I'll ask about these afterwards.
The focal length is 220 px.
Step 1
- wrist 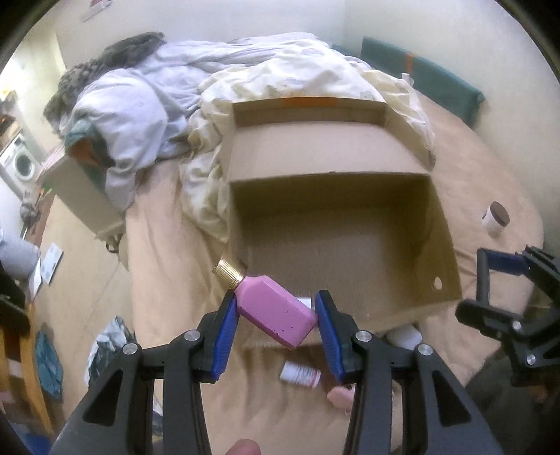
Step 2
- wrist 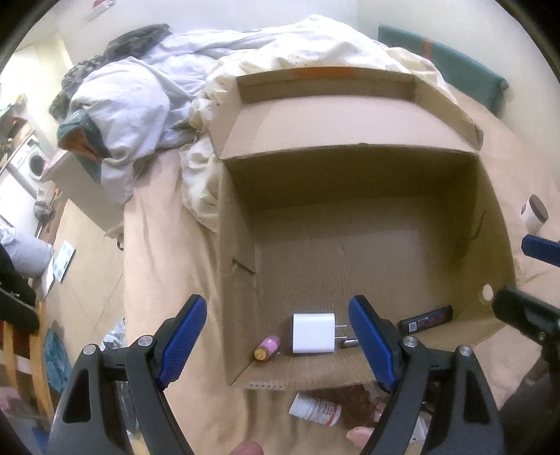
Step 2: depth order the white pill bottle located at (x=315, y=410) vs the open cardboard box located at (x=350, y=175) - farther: open cardboard box
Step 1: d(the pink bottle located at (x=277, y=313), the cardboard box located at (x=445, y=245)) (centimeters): 26.2
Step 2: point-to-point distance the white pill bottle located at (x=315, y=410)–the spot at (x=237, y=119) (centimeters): 33.1
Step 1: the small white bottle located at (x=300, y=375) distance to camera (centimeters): 22.5
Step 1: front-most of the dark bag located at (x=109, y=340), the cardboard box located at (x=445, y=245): cardboard box
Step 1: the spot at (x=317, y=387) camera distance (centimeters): 23.2
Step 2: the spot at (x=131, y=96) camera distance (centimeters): 27.5
